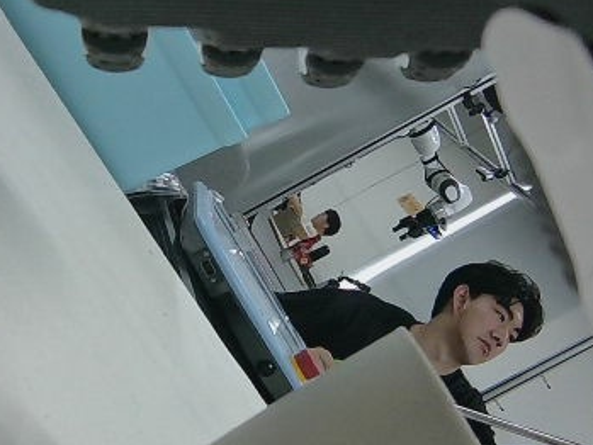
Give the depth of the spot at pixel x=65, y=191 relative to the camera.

15.0 in, roughly.

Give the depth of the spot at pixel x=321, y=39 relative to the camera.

3.9 in, roughly.

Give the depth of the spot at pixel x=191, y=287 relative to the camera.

26.5 in, roughly.

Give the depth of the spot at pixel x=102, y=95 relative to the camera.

19.0 in, roughly.

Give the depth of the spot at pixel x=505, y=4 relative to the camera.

3.3 in, roughly.

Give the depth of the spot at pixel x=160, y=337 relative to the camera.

16.2 in, roughly.

